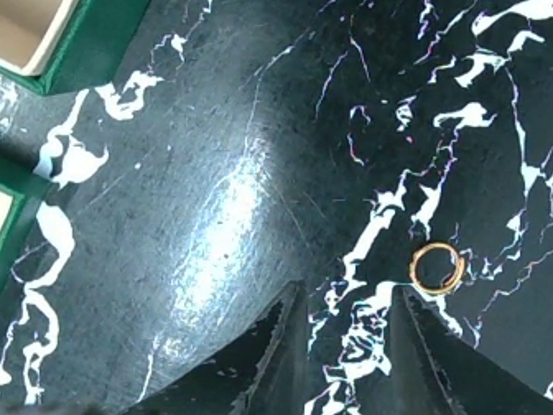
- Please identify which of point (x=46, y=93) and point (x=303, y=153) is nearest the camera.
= point (x=46, y=93)
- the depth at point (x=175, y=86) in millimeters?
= 247
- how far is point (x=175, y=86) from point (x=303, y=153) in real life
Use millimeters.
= 54
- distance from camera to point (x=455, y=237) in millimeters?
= 255
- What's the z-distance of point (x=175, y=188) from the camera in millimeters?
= 257
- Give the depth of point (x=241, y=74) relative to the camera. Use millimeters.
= 245
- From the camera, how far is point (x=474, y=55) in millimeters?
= 238
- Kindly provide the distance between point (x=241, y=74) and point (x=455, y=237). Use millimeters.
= 106
